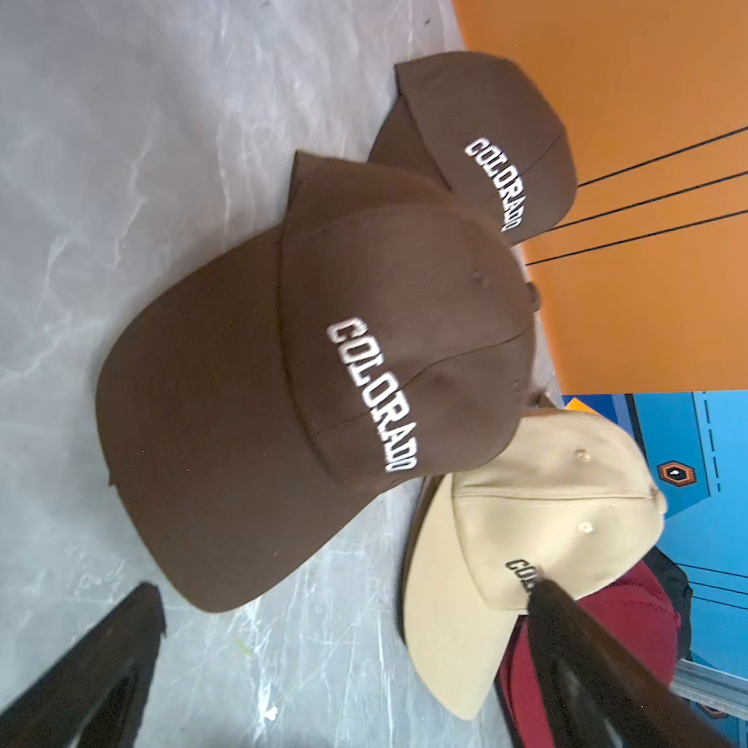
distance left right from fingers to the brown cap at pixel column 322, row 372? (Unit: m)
Left: 0.012 m.
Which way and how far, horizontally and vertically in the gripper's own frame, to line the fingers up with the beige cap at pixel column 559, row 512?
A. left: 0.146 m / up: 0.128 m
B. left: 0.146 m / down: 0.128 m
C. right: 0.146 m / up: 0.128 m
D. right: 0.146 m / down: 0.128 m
D. right: 0.146 m / down: 0.128 m
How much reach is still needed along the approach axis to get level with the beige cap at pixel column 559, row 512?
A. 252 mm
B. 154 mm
B. 154 mm
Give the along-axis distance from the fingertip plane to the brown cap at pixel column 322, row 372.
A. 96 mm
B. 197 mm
A. 96 mm
